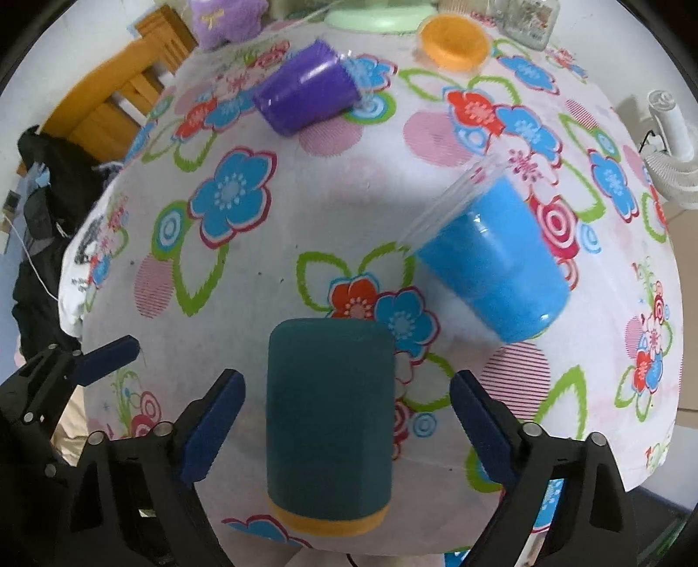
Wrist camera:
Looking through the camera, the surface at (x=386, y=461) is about eleven centimetres away.
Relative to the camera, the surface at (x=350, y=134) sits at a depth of nineteen centimetres.
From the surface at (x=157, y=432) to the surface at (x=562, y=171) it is thirty-one centimetres.
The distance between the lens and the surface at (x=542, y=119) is seventeen centimetres.
